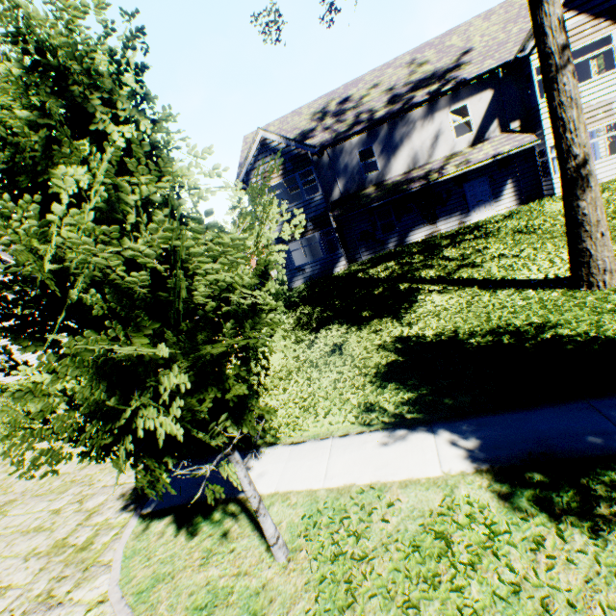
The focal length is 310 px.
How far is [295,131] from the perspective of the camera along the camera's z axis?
20.4 meters

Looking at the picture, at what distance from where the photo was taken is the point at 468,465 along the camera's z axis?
4.20 m

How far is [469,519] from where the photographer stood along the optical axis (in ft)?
11.4

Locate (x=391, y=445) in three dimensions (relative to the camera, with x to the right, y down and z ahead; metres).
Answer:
(1.37, 2.26, 5.08)

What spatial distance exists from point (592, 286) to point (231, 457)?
336 inches

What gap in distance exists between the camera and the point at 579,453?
3.80 metres

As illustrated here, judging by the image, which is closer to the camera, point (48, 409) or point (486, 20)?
point (48, 409)

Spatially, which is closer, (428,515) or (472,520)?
(472,520)

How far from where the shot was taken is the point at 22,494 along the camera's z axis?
828 centimetres

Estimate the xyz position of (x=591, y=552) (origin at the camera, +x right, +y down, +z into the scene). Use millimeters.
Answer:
(2617, 2262, 2844)

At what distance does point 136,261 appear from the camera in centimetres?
271

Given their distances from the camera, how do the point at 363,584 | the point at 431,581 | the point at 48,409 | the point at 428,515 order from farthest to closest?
the point at 428,515
the point at 363,584
the point at 431,581
the point at 48,409

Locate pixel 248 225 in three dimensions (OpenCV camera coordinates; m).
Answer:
(-0.75, -1.05, 3.91)

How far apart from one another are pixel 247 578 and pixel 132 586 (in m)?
1.82

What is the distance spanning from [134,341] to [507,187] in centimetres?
1971

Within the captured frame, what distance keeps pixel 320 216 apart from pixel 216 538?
16199 mm

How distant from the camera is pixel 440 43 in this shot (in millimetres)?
18734

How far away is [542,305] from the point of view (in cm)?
725

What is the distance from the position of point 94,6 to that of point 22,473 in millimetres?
3482

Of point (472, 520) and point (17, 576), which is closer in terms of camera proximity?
point (472, 520)

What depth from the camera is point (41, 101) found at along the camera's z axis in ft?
6.68

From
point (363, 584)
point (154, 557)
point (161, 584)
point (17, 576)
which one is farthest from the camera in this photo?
point (17, 576)

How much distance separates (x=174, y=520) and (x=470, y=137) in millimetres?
19955
